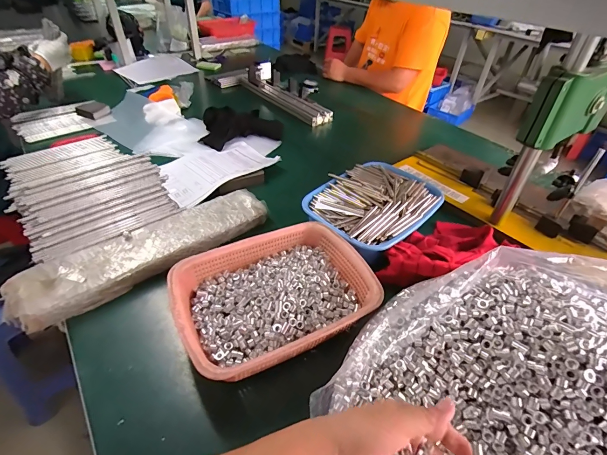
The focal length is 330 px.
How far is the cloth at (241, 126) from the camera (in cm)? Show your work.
Opposite edges: (202, 120), (283, 130)
Physical span ≈ 25.7 cm
Apparent span = √((283 - 202)² + (130 - 120)²) = 82 px
Depth = focal length × physical span / apparent span = 330 × 25.7 / 82 = 103.4 cm
